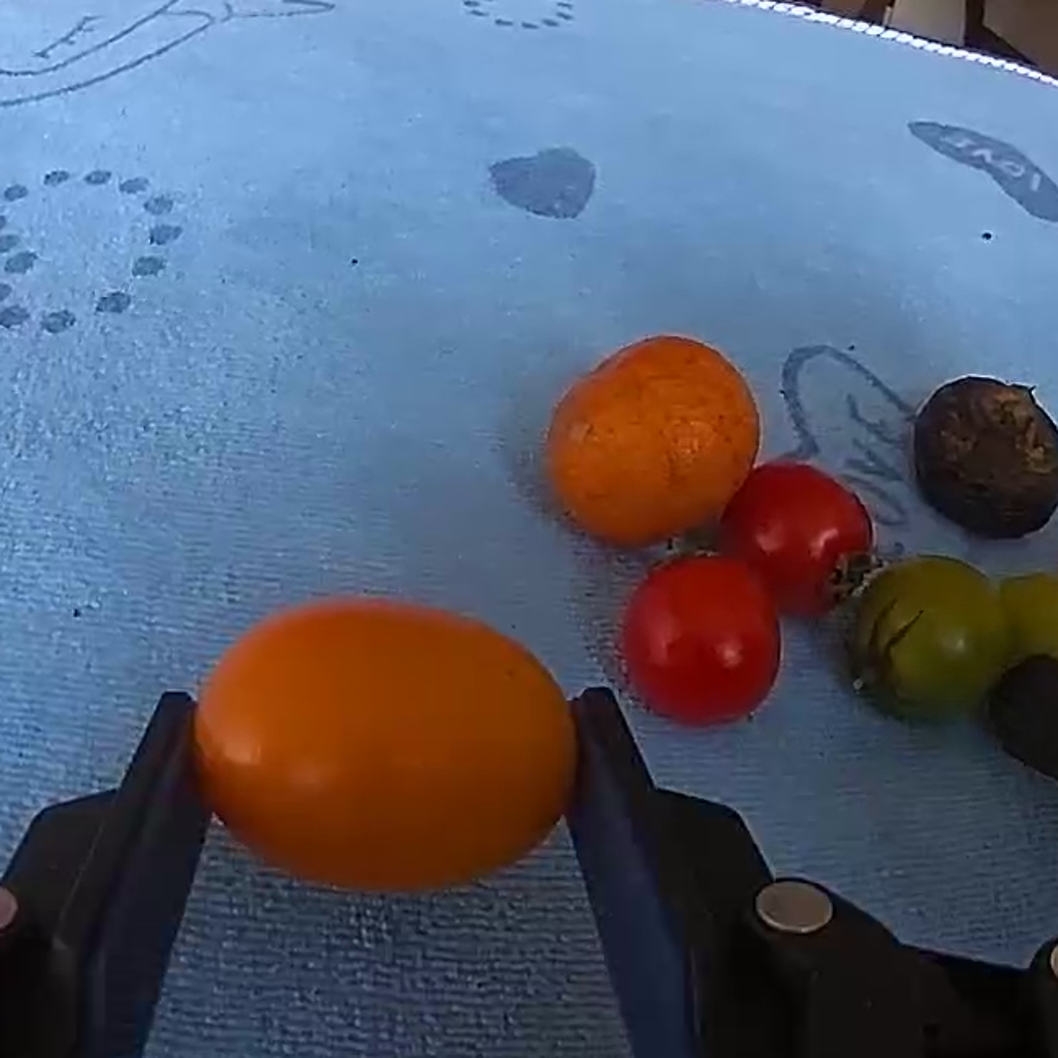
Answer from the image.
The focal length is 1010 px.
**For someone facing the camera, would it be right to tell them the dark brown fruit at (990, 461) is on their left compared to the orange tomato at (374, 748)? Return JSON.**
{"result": "yes"}

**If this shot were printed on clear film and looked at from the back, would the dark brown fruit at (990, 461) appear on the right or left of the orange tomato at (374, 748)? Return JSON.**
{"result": "left"}

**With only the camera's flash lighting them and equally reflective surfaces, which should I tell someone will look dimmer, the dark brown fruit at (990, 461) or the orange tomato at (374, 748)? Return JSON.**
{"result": "the dark brown fruit"}

